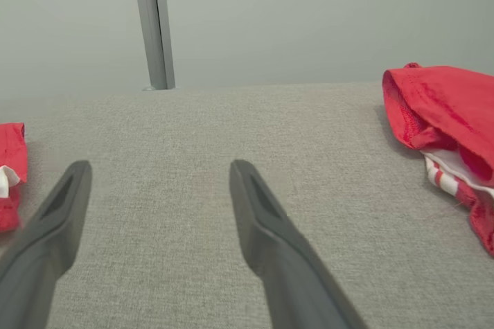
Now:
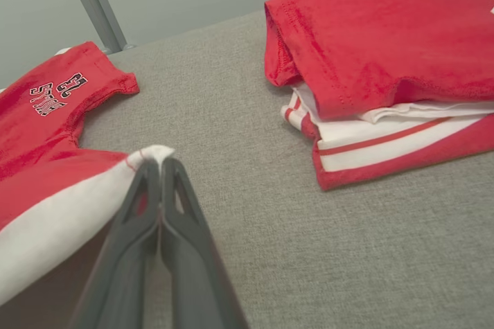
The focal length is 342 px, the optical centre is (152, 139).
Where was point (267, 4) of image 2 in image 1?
[391, 72]
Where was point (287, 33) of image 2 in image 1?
[415, 102]
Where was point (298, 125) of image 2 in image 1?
[452, 187]
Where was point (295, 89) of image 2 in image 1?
[429, 154]
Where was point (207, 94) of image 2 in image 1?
[324, 142]
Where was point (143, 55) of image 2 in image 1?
[230, 95]
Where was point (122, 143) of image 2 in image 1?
hidden
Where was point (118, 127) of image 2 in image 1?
[227, 155]
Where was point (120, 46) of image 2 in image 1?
[167, 87]
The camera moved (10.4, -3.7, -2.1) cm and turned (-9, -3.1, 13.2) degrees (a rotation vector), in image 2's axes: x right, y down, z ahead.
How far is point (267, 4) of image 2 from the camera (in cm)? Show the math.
Same point in image 1: (391, 72)
Lens distortion: small
Without the rotation = (391, 72) rotated by (9, 3.1, -13.2) degrees = (404, -52)
Disparity in x = 404 - 267 = 137 px
Pixels from centre = 404 - 152 = 252 px
Depth = (focal length * move right - pixels from centre * move ahead) / disparity = (342 * 10.4 - 252 * (-2.1)) / 137 = (3556.8 - (-529.2)) / 137 = 4086 / 137 = 29.8 cm
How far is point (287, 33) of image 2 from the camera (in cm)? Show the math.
Same point in image 1: (415, 102)
Lens distortion: small
Without the rotation = (415, 102) rotated by (9, 3.1, -13.2) degrees = (435, -24)
Disparity in x = 435 - 287 = 148 px
Pixels from centre = 435 - 152 = 283 px
Depth = (focal length * move right - pixels from centre * move ahead) / disparity = (342 * 10.4 - 283 * (-2.1)) / 148 = (3556.8 - (-594.3)) / 148 = 4151.1 / 148 = 28.0 cm
